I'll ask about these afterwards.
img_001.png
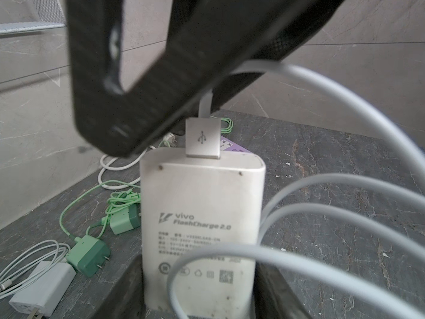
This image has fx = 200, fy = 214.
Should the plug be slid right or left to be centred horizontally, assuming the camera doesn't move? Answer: Right.
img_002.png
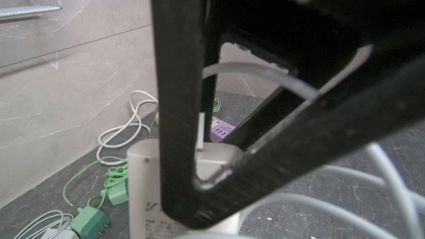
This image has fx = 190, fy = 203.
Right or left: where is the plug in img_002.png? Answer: Left.
